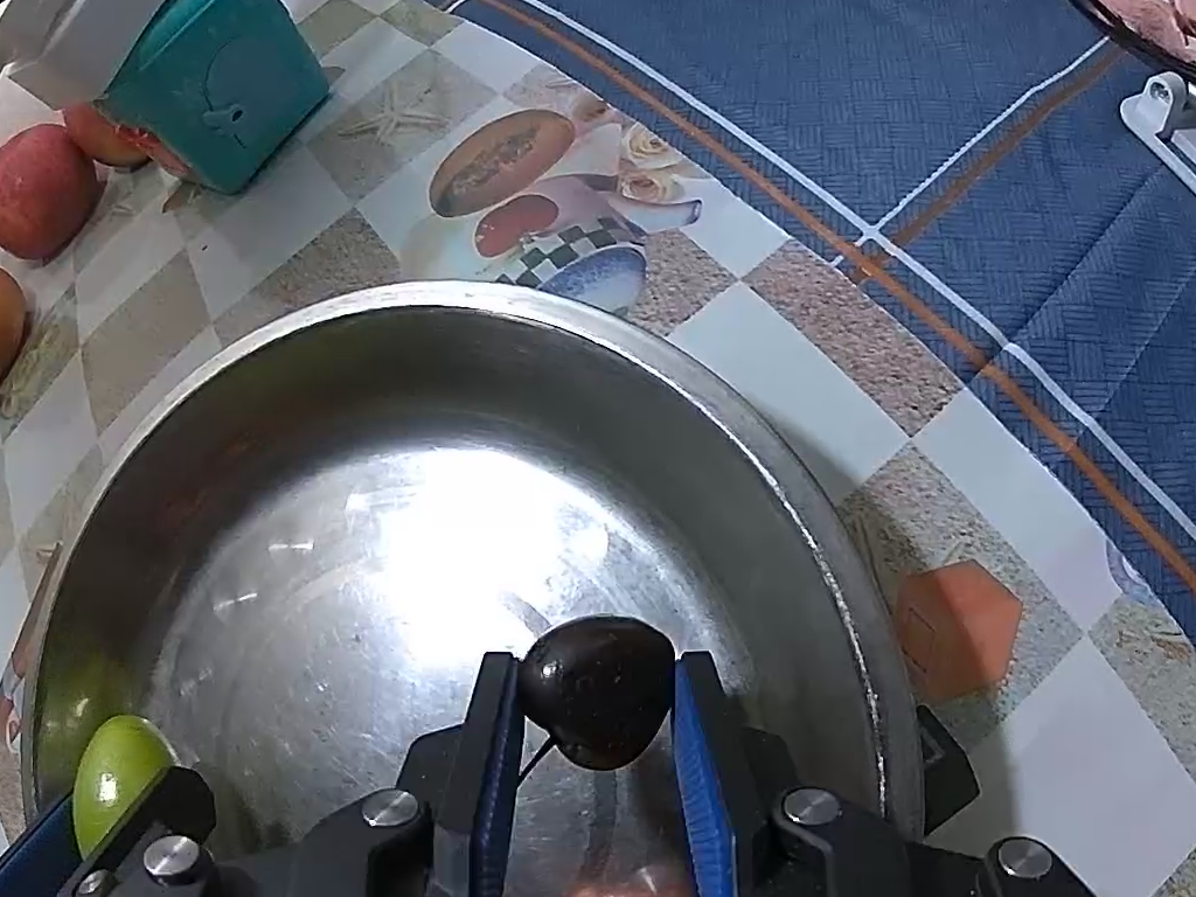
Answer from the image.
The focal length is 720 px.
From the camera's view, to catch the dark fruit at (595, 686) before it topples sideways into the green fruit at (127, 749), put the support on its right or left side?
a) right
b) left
b
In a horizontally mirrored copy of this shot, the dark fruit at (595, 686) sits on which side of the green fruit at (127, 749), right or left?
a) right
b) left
b
